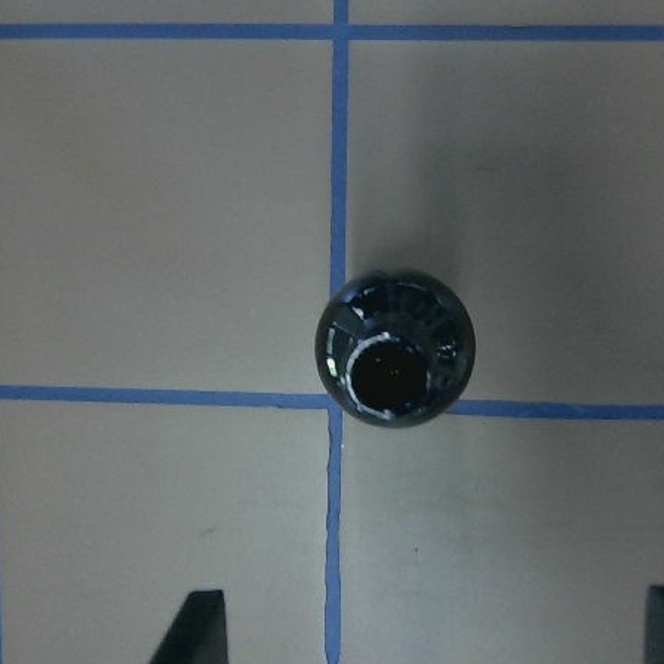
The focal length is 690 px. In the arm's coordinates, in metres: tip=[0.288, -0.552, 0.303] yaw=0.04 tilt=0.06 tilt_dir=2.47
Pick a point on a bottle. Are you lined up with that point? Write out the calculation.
Bottle: at (394, 341)
Where the gripper would land: (416, 414)
Error right in the image ~ -0.011 m
Error up in the image ~ 0.057 m
Image right, in the arm's axes = (cos(yaw), sin(yaw)) = (cos(0.04), sin(0.04)) = (0.999, 0.040)
Image up, in the arm's axes = (-sin(yaw), cos(yaw)) = (-0.040, 0.999)
Move = error right * image right + error up * image up = -0.011 * (0.999, 0.040) + 0.057 * (-0.040, 0.999) = (-0.013, 0.057) m
Target = tip + move = (0.288, -0.552) + (-0.013, 0.057) = (0.275, -0.495) m
Length of the move = sqrt((-0.013)**2 + 0.057**2) = 0.058 m
Lined up (within 0.02 m)? 0.058 >= 0.02, so no
